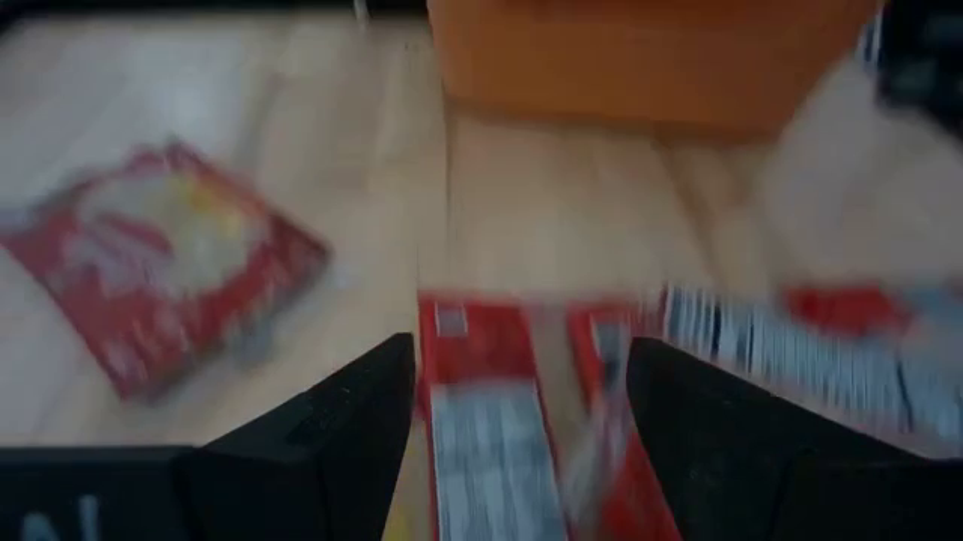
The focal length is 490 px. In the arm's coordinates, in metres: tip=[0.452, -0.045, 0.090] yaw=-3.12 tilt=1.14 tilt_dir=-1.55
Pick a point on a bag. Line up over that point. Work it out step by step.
Bag: at (482, 436)
Spot straight below the gripper: (518, 468)
Gap right in the picture: about -0.011 m
Gap up in the picture: about 0.010 m
Picture right, in the arm's axes = (cos(yaw), sin(yaw)) = (cos(-3.12), sin(-3.12)) = (-1.000, -0.022)
Picture up, in the arm's axes = (-sin(yaw), cos(yaw)) = (0.022, -1.000)
Move = gap right * picture right + gap up * picture up = -0.011 * (-1.000, -0.022) + 0.010 * (0.022, -1.000) = (0.011, -0.010) m
Target = tip + move = (0.452, -0.045) + (0.011, -0.010) = (0.463, -0.055) m
Distance to move = sqrt(0.011^2 + (-0.010)^2) = 0.015 m
Lined up to begin with (within 0.02 m)? 0.015 < 0.02, so yes
